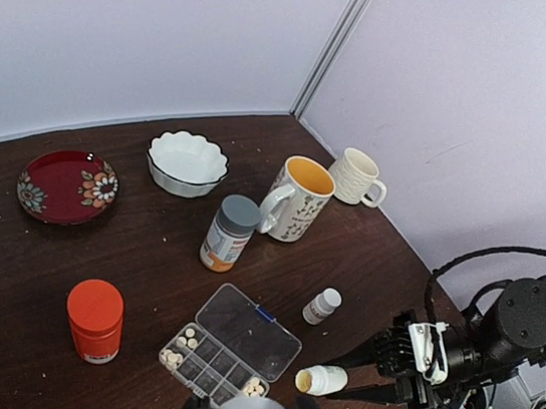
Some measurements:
From the camera's view, to catch the small white bottle at pixel (321, 308) before it topples sideways into the cap at pixel (239, 214), put the support on its right or left side? left
Taking horizontal pixel position as a number rising toward the right, does the cap at pixel (239, 214) score higher than the orange bottle at pixel (95, 304)? yes
A crop window is centered on the small white bottle at pixel (321, 308). To re-center it on the orange bottle at pixel (95, 304), which way should it slide, right or left? left
If the photo is revealed on screen with a downward wipe, which of the cap at pixel (239, 214) or the orange bottle at pixel (95, 304) shows up first? the cap
